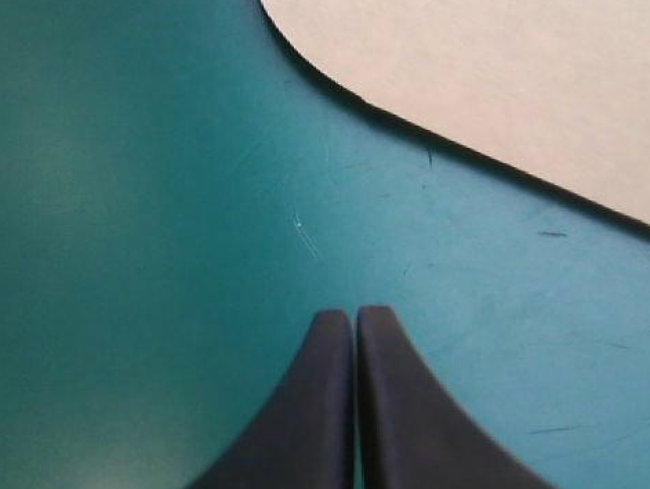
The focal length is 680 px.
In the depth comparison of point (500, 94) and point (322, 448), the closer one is point (322, 448).
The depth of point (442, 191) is twenty-five centimetres.
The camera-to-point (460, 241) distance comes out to twenty-four centimetres.
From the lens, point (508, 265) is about twenty-four centimetres away.
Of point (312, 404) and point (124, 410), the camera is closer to point (312, 404).
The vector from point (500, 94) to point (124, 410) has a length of eighteen centimetres.
